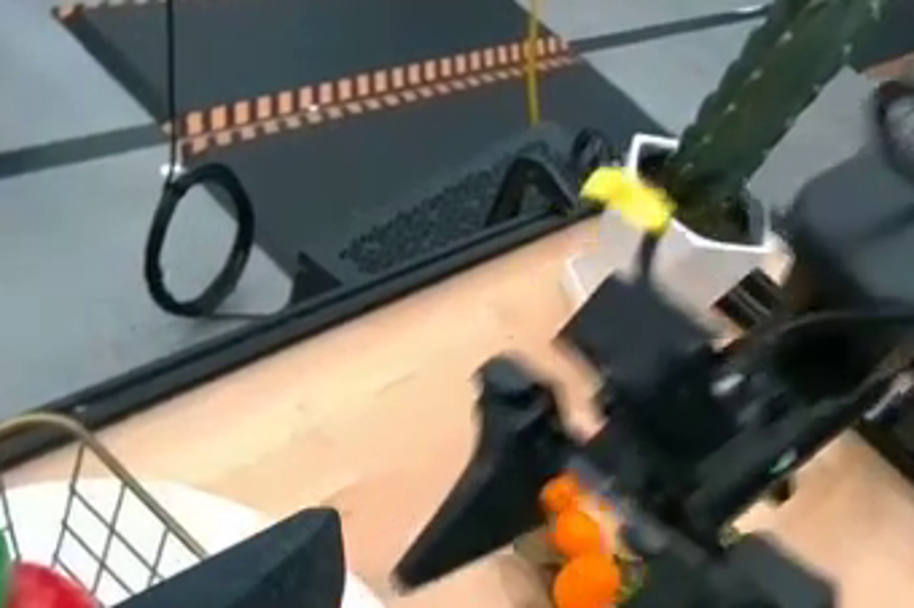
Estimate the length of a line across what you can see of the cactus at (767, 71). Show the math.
Actual span ≈ 6.0 cm
Edge pixels: (740, 52), (810, 102)
Span in the image = √((810 − 740)² + (102 − 52)²) = 86 px
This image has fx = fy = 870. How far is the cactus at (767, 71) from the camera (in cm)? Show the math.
Depth = focal length × actual span ÷ span in the image = 870 × 6.0 ÷ 86 = 60.7 cm
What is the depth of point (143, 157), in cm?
187.2
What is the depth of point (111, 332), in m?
1.57
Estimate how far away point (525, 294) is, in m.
0.76
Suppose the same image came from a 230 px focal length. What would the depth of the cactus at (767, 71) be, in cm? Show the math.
Depth = focal length × actual span ÷ span in the image = 230 × 6.0 ÷ 86 = 16.0 cm
